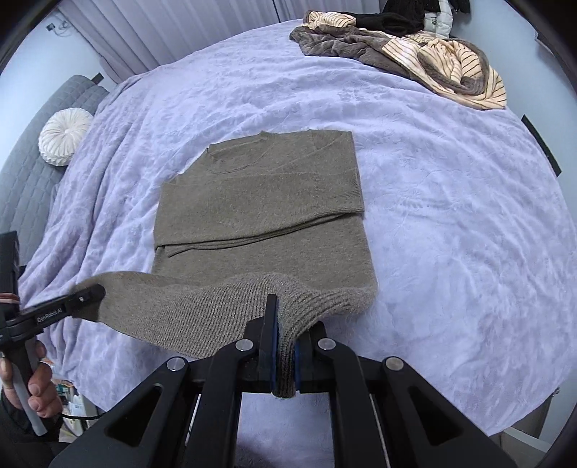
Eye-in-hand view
- Nearer to camera: the surface at [256, 106], or the surface at [242, 242]?
- the surface at [242, 242]
- What depth would a depth sensor at the camera report for the surface at [247, 430]?
- 9.7 inches
- Need to know the nearer one: the surface at [377, 298] or the surface at [140, 124].
- the surface at [377, 298]
